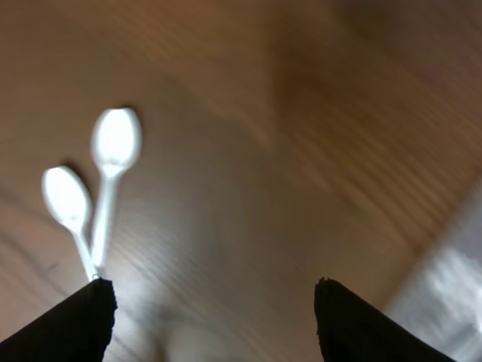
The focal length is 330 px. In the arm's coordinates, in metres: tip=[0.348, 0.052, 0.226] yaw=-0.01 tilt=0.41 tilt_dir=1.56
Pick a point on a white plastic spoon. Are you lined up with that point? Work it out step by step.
White plastic spoon: pixel (66, 197)
Going straight down, the gripper lands at: (210, 205)
Offset right in the picture: about -0.145 m
Offset up in the picture: about 0.007 m
Picture right, in the arm's axes = (cos(yaw), sin(yaw)) = (cos(-0.01), sin(-0.01)) = (1.000, -0.010)
Picture up, in the arm's axes = (-sin(yaw), cos(yaw)) = (0.010, 1.000)
Move = offset right * picture right + offset up * picture up = -0.145 * (1.000, -0.010) + 0.007 * (0.010, 1.000) = (-0.145, 0.008) m
Goal = tip + move = (0.348, 0.052) + (-0.145, 0.008) = (0.203, 0.060) m
Distance to move = sqrt((-0.145)^2 + 0.008^2) = 0.145 m
Lined up (within 0.02 m)? 0.145 >= 0.02, so no
